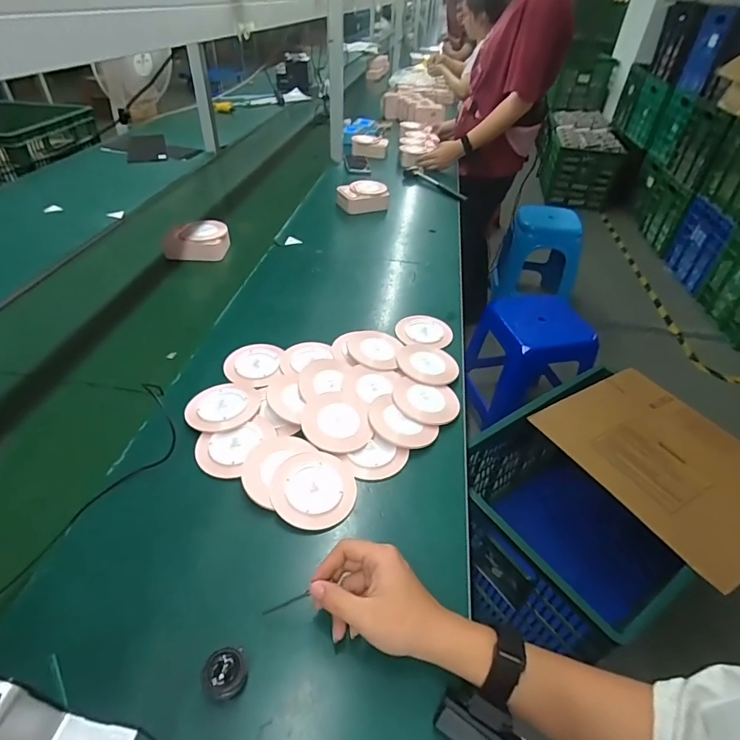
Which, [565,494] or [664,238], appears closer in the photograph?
[565,494]

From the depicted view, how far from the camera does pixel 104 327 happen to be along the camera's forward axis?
29.23 inches

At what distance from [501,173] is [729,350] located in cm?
125.4

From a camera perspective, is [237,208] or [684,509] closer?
[684,509]

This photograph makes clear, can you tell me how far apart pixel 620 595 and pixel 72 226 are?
66.04 inches

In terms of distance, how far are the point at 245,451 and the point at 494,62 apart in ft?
4.460

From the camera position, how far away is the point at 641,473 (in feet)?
3.118

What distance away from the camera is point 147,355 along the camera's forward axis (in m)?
0.706

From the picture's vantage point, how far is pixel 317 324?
103.0 centimetres

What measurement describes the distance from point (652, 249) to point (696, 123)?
601 mm

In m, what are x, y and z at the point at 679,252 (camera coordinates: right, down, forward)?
(1.518, -0.576, 2.144)

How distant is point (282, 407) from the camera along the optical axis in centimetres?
60.6

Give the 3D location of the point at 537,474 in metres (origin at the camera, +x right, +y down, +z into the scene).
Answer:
(0.489, 0.305, 1.277)

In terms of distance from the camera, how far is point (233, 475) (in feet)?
1.741

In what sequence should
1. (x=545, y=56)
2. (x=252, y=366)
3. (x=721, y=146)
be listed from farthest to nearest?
(x=721, y=146) → (x=545, y=56) → (x=252, y=366)

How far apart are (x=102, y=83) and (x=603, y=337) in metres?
2.407

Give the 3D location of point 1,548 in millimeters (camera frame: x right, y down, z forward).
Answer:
(-401, 194, 475)

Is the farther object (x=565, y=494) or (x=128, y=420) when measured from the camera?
(x=565, y=494)

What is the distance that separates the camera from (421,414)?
61.7 centimetres

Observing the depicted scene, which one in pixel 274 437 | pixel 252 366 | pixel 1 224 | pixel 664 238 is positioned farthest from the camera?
pixel 664 238

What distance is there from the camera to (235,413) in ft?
1.977

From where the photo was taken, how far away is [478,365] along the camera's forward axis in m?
1.530

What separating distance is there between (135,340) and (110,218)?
1.731ft
